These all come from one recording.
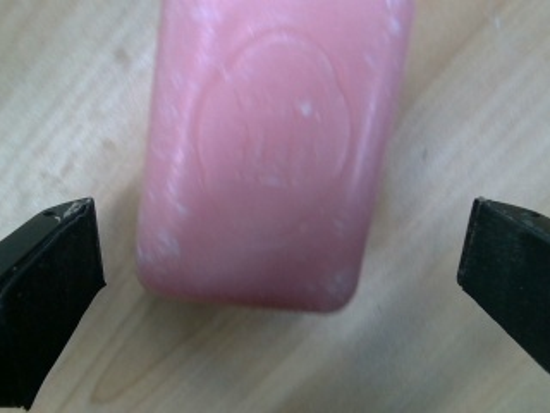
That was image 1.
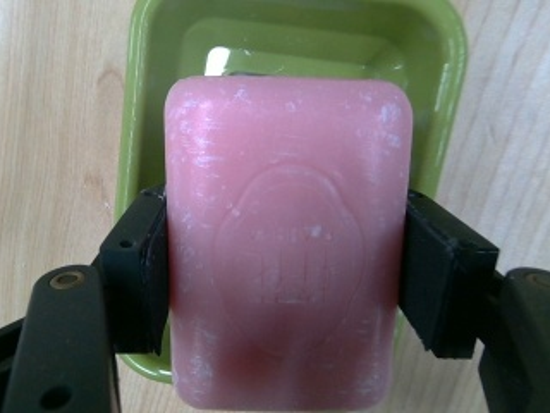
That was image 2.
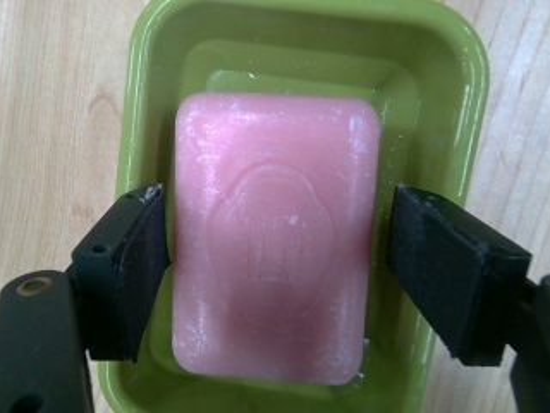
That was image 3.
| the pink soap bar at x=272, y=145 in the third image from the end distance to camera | 76mm |
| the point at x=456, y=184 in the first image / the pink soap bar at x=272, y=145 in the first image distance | 67mm |
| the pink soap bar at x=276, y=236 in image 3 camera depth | 79mm |
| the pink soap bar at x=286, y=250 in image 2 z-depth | 67mm |
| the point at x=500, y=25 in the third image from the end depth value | 108mm |
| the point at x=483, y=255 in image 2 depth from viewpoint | 66mm |
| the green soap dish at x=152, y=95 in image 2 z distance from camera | 105mm |
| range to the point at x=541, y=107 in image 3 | 131mm |
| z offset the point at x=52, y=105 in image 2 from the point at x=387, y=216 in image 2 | 66mm |
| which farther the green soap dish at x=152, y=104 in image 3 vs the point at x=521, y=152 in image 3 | the point at x=521, y=152 in image 3 |
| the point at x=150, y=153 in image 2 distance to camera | 109mm |
